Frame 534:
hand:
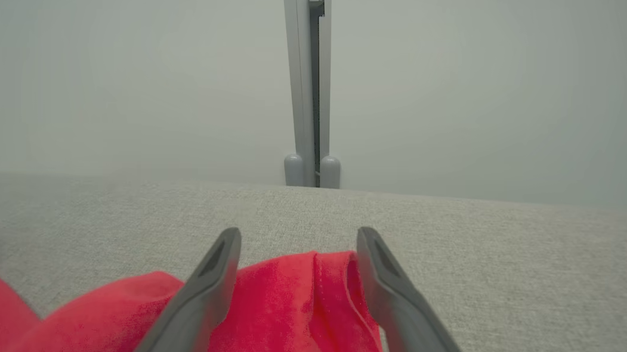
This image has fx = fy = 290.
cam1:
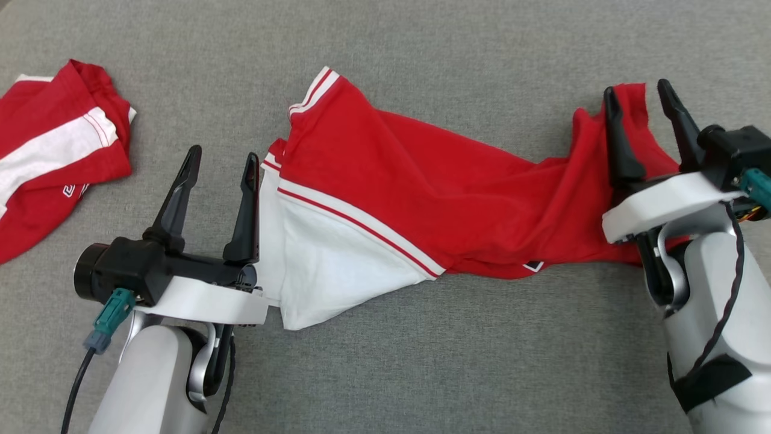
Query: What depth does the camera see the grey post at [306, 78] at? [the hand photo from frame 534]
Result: about 52.4 cm
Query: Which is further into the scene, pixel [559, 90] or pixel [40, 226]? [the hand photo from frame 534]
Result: pixel [559, 90]
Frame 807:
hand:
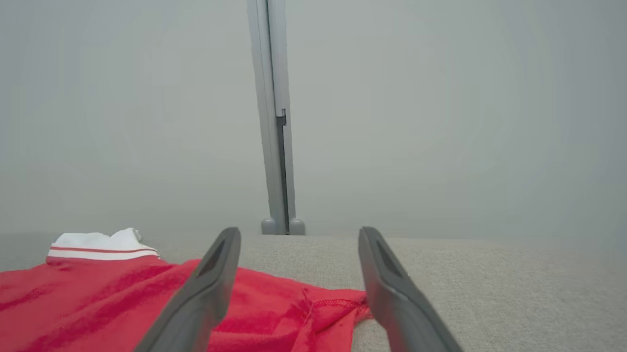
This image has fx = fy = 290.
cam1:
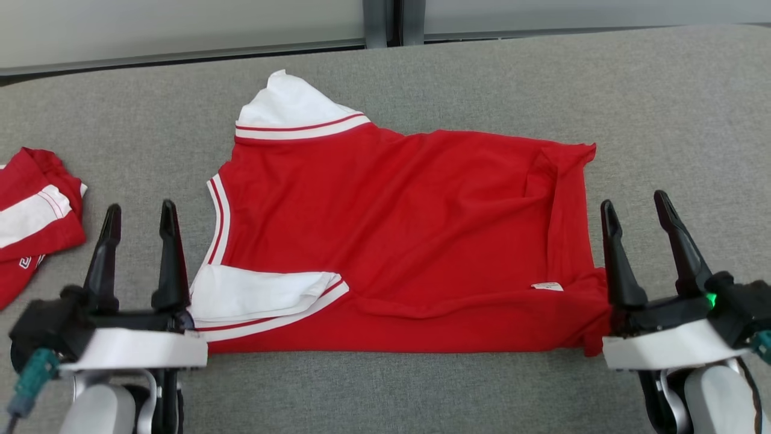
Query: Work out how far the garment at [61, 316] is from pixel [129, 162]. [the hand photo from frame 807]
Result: about 57.5 cm
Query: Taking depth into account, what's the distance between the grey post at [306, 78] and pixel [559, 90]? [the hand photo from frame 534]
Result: about 38.5 cm
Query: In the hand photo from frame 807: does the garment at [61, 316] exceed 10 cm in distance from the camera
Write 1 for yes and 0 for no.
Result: 1
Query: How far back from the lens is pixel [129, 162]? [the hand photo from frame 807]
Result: about 72.4 cm
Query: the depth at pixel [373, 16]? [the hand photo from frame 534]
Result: about 45.9 cm
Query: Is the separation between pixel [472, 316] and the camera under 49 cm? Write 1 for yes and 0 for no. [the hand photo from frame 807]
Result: 1
